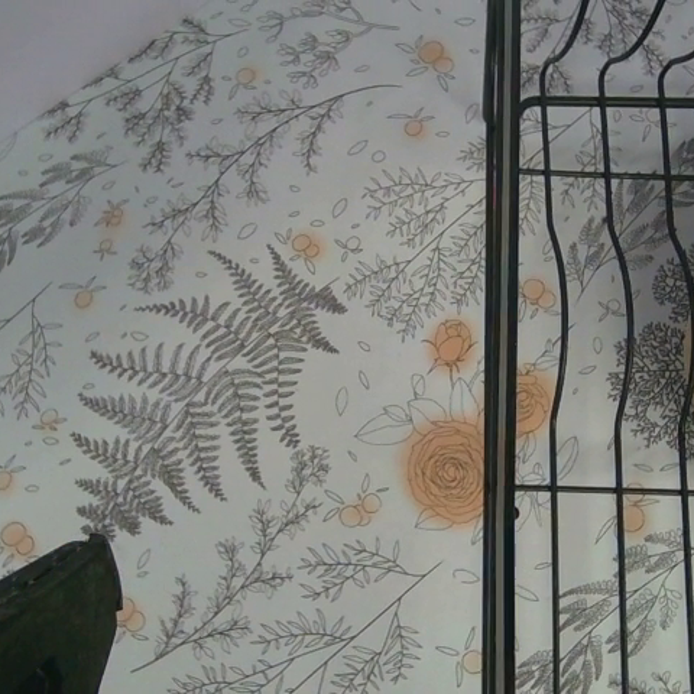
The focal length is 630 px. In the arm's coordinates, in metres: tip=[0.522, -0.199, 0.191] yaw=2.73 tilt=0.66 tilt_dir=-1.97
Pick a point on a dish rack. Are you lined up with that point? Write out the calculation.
Dish rack: at (534, 100)
Where the gripper would land if lowered vertically: (412, 517)
Gap right in the picture ≈ 0.063 m
Gap up in the picture ≈ 0.194 m
Picture right, in the arm's axes = (cos(yaw), sin(yaw)) = (cos(2.73), sin(2.73)) = (-0.916, 0.400)
Picture up, in the arm's axes = (-sin(yaw), cos(yaw)) = (-0.400, -0.916)
Move = gap right · picture right + gap up · picture up = 0.063 · (-0.916, 0.400) + 0.194 · (-0.400, -0.916) = (-0.135, -0.153) m
Target = tip + move = (0.522, -0.199) + (-0.135, -0.153) = (0.387, -0.352) m
Distance to move = √((-0.135)² + (-0.153)²) = 0.204 m
Lined up (within 0.02 m)? 0.204 ≥ 0.02, so no
